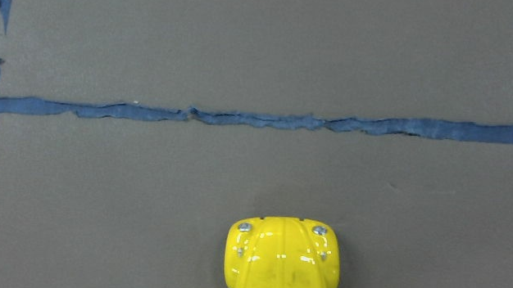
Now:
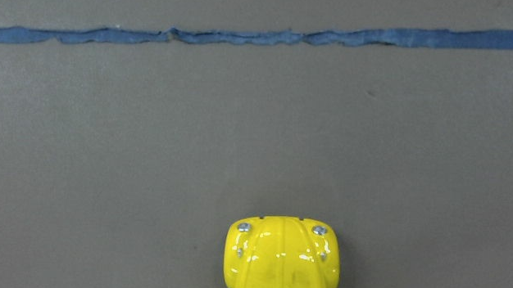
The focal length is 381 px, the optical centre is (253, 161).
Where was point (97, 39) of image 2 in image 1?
[114, 115]
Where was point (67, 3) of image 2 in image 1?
[85, 75]
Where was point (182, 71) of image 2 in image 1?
[200, 152]
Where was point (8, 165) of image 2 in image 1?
[18, 241]
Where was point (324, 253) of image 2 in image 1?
moved
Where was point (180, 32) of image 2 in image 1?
[200, 112]
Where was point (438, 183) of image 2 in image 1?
[461, 283]
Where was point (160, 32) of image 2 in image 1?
[179, 111]
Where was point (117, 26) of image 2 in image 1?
[135, 102]
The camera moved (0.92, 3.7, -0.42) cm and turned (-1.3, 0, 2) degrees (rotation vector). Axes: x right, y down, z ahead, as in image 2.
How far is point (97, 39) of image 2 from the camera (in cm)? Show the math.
Match in image 1: (114, 115)
Lens distortion: small
With the camera's turn undone = (114, 115) rotated by (1.3, 0, -2) degrees = (112, 111)
Parallax in y = 111 − 39 = 72 px
Pixels from centre = 111 − 161 = -50 px
Depth = (focal length × move down − pixels from centre × move ahead) / parallax = (381 × 3.7 − (-50) × (-0.42)) / 72 = (1409.7 − 21) / 72 = 1388.7 / 72 = 19.3 cm
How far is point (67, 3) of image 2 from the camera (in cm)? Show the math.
Match in image 1: (85, 75)
Lens distortion: small
With the camera's turn undone = (85, 75) rotated by (1.3, 0, -2) degrees = (81, 72)
Parallax in y = 72 − 3 = 69 px
Pixels from centre = 72 − 161 = -89 px
Depth = (focal length × move down − pixels from centre × move ahead) / parallax = (381 × 3.7 − (-89) × (-0.42)) / 69 = (1409.7 − 37.38) / 69 = 1372.32 / 69 = 19.9 cm
